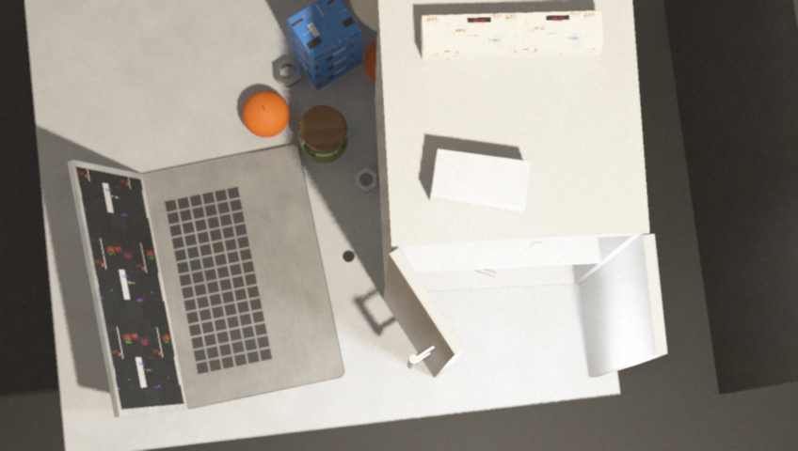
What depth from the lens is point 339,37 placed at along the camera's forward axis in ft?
7.852

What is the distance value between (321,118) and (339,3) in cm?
17.8

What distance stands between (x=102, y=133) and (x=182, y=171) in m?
0.137

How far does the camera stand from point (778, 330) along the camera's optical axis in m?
2.676

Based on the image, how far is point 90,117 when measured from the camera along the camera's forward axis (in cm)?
257.2

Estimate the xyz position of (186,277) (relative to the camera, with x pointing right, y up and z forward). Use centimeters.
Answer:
(-31.5, -7.8, 253.0)

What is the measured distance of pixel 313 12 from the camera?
2.397 metres

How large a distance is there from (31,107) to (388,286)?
1.196m

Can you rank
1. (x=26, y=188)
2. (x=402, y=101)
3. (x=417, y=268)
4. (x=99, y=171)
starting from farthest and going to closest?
(x=26, y=188) > (x=99, y=171) > (x=417, y=268) > (x=402, y=101)

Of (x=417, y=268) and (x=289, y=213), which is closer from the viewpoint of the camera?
(x=417, y=268)

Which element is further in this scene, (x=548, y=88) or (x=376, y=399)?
(x=376, y=399)

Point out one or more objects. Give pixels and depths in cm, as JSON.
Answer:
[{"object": "jar", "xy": [323, 133], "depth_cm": 247.4}, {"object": "box", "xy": [511, 35], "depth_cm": 195.7}]

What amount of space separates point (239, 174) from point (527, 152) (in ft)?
2.270

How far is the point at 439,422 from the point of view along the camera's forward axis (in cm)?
315.4

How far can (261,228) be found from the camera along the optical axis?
2.543 meters

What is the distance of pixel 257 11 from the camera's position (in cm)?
260.0

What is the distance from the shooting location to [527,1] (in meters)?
2.005

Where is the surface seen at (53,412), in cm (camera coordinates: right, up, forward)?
(-63.7, -34.6, 314.1)
